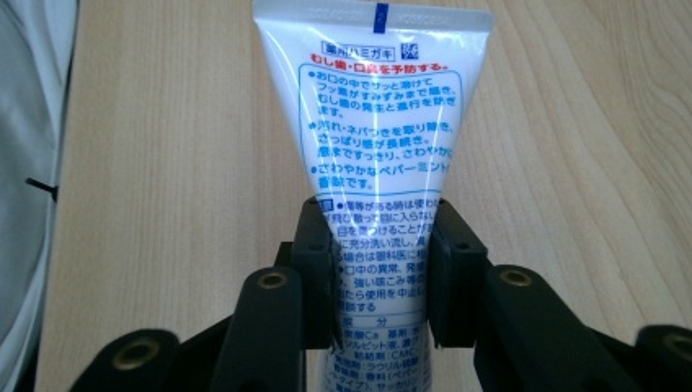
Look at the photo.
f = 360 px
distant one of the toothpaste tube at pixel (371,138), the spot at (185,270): the spot at (185,270)
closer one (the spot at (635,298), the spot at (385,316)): the spot at (385,316)
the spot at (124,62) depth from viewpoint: 17 cm
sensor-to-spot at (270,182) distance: 16 cm
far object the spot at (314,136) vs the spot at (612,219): the spot at (612,219)
